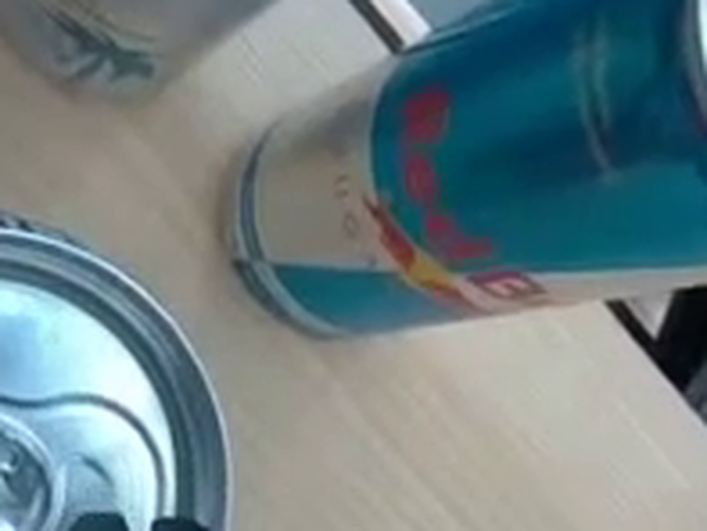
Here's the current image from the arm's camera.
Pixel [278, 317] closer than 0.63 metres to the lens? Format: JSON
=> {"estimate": true}
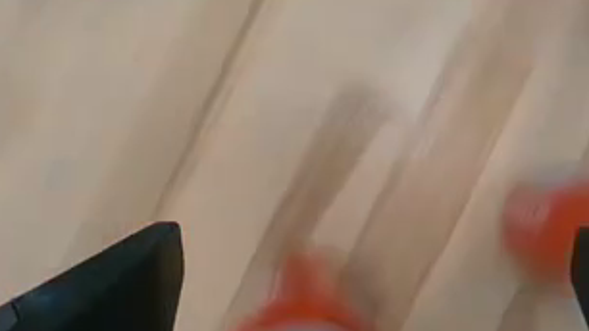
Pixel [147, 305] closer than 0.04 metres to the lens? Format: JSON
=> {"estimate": false}
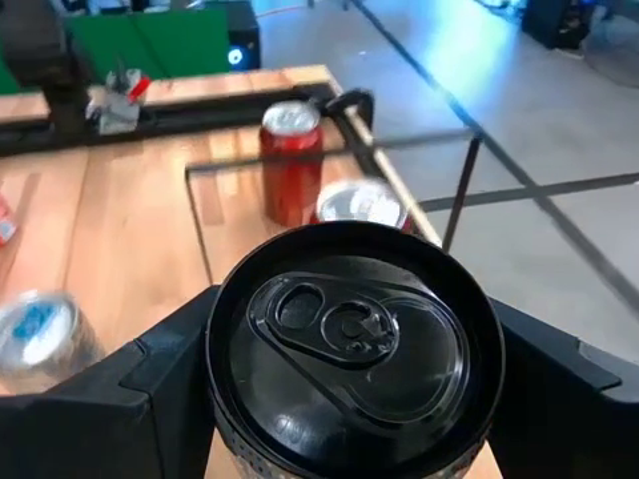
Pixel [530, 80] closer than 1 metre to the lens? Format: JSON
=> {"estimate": false}
